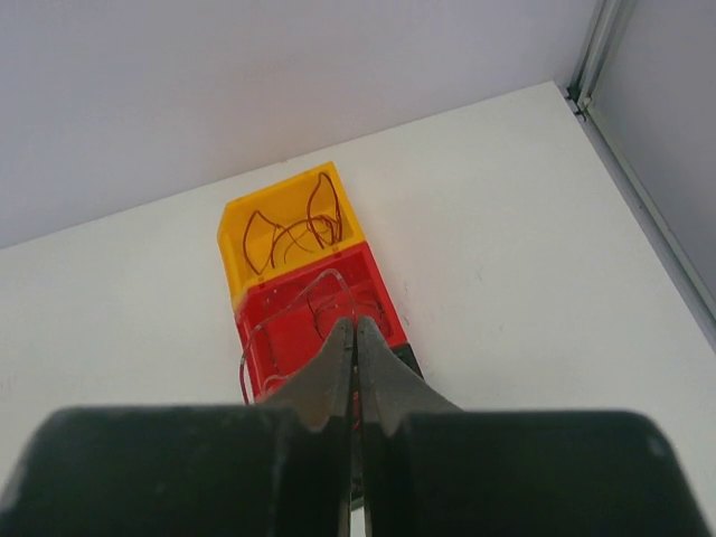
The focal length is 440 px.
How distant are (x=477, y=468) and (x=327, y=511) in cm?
3.9

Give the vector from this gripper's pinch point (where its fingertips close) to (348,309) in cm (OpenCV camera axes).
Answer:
(-1.2, 2.4, 37.3)

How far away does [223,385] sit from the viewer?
0.519m

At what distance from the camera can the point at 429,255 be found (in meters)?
0.539

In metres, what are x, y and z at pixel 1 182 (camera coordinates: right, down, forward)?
(-0.468, -0.120, 0.566)

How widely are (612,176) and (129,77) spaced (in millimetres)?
591

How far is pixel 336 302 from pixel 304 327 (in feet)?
0.156

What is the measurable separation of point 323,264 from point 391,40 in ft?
0.900

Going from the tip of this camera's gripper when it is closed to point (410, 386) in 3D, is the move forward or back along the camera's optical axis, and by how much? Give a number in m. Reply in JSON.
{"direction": "back", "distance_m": 0.063}

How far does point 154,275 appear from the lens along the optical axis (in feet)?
1.972

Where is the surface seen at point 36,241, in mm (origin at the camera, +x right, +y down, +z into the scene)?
(-500, -52, 669)

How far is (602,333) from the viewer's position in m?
0.464

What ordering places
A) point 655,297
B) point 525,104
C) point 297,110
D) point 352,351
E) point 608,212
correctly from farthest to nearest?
point 525,104, point 297,110, point 608,212, point 655,297, point 352,351

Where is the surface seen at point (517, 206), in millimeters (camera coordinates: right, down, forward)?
(197, -85, 543)

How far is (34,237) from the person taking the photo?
0.673 metres

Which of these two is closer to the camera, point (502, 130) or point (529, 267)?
point (529, 267)

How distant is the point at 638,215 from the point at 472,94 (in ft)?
0.876

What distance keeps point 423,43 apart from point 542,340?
0.372 meters

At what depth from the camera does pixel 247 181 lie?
63.7cm

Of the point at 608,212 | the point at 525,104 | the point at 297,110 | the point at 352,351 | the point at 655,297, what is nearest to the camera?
the point at 352,351

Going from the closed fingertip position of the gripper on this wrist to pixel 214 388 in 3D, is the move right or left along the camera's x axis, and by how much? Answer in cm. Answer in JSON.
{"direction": "left", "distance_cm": 17.2}

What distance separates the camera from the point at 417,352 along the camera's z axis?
1.621 ft

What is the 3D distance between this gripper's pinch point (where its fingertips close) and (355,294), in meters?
0.376

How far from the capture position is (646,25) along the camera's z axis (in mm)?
479

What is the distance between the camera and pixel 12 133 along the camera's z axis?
0.507 metres

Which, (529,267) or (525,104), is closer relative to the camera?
(529,267)

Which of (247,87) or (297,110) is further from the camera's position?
(297,110)
